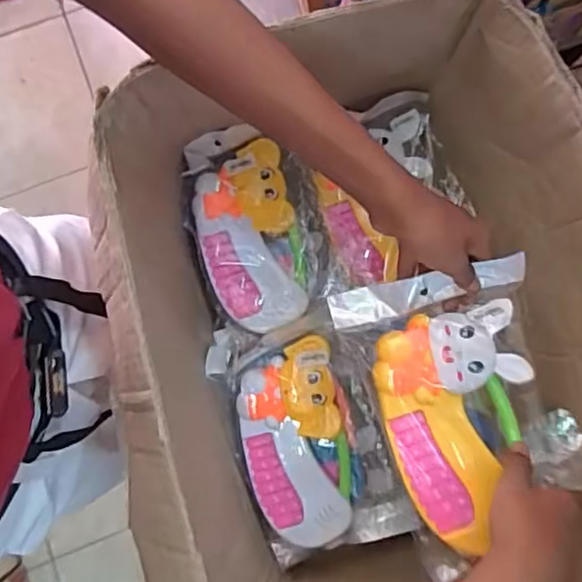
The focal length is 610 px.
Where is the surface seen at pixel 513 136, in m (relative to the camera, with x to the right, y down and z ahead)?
(0.194, -0.135, 0.519)

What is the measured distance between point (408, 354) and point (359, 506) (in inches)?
9.08

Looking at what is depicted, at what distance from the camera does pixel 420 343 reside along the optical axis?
49.6cm

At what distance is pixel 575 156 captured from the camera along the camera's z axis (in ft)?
1.43

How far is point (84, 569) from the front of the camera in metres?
1.33

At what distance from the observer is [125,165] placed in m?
0.49

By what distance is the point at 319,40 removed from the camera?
0.45m

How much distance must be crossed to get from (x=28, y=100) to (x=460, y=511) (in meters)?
1.35

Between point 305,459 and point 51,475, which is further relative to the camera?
point 305,459

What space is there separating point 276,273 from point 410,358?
0.645 feet

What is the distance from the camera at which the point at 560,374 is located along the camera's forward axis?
58.2cm

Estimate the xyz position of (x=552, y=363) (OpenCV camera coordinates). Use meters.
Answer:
(0.251, 0.068, 0.591)

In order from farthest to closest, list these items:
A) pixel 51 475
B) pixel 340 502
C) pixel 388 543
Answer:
pixel 388 543, pixel 340 502, pixel 51 475

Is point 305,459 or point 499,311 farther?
point 305,459

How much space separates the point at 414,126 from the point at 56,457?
0.46 metres

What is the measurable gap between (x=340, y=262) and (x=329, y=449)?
200 millimetres

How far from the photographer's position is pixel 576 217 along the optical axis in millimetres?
476

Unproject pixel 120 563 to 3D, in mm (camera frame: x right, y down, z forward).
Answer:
(-346, 551, 1324)

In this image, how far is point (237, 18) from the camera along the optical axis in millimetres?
327

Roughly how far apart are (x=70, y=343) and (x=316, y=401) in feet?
0.79

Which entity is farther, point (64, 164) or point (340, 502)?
point (64, 164)

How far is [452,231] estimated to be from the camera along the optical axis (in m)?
0.43

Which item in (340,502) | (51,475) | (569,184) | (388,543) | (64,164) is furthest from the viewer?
(64,164)
